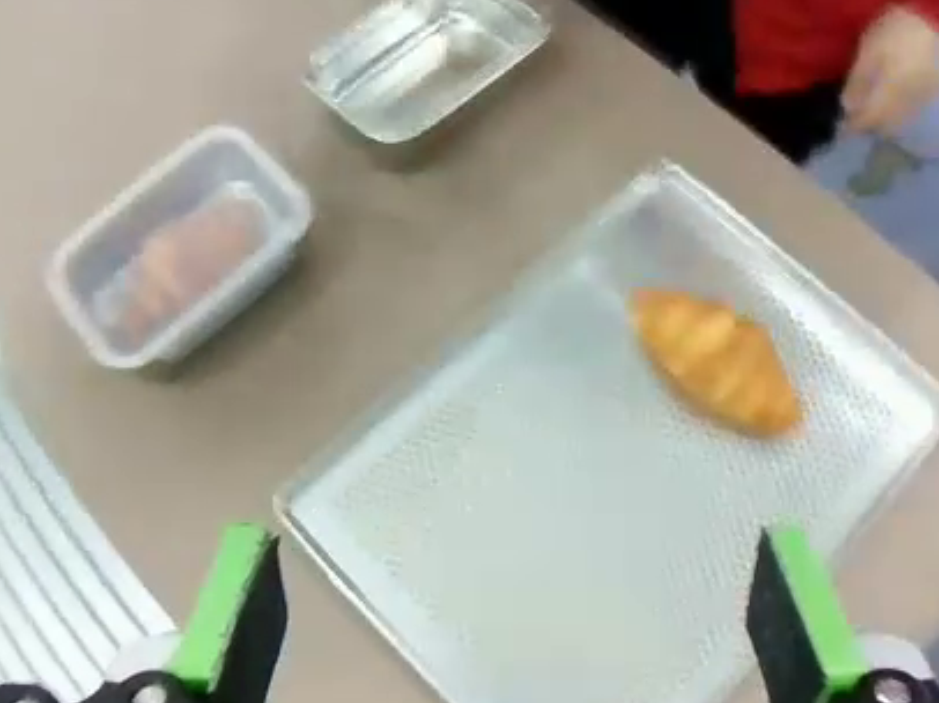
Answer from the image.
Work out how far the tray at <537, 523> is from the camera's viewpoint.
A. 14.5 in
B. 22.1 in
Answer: B
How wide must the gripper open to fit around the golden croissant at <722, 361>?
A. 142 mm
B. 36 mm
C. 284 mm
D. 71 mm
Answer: D
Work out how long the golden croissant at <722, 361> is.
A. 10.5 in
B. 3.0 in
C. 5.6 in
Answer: C
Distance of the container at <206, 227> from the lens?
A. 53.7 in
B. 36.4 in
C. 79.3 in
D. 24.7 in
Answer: D
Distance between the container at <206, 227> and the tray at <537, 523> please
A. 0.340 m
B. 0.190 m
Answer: A
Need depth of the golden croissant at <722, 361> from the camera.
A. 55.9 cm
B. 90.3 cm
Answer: A
